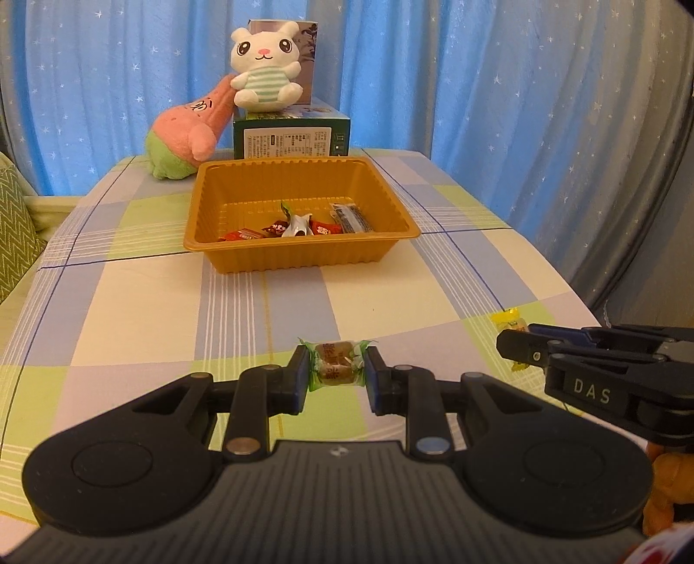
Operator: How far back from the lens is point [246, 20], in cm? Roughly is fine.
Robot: 63 centimetres
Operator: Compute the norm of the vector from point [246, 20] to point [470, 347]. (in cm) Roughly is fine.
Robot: 89 centimetres
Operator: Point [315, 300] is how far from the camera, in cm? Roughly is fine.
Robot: 37 centimetres
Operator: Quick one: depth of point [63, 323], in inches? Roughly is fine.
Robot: 11 inches
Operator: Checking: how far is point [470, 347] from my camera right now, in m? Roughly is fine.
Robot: 0.33 metres
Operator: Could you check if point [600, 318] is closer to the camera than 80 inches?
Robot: yes
